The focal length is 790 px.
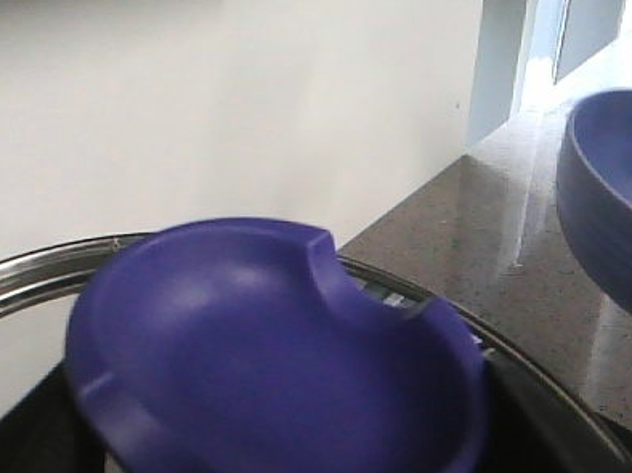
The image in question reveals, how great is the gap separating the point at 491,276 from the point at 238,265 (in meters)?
0.533

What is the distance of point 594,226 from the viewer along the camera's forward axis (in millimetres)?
346

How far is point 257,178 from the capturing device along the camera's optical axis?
1.740 ft

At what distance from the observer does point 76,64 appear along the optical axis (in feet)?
1.214

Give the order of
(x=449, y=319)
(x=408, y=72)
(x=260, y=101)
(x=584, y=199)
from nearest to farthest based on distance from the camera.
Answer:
(x=449, y=319), (x=584, y=199), (x=260, y=101), (x=408, y=72)

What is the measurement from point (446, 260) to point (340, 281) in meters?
0.535

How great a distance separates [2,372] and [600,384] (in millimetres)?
365

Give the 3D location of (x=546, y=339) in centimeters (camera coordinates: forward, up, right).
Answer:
(57.1, -7.2, 16.2)

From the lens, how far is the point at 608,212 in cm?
33.6

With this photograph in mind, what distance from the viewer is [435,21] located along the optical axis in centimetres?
69.0

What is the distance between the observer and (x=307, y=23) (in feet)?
1.713

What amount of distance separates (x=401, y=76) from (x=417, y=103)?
0.049 metres

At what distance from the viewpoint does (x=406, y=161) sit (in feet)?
2.399

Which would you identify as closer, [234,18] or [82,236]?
[82,236]

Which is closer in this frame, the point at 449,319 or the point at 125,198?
the point at 449,319

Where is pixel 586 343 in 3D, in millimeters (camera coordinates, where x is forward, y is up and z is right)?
(567, -74, 188)

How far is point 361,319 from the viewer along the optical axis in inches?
5.00

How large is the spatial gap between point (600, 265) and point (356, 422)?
0.262 m

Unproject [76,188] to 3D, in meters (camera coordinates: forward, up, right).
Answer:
(0.395, 0.024, -0.121)

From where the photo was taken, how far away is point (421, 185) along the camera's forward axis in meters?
0.778

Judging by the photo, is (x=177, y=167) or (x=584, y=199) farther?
(x=177, y=167)

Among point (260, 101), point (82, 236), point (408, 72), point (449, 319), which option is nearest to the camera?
point (449, 319)

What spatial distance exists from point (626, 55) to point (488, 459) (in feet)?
3.957
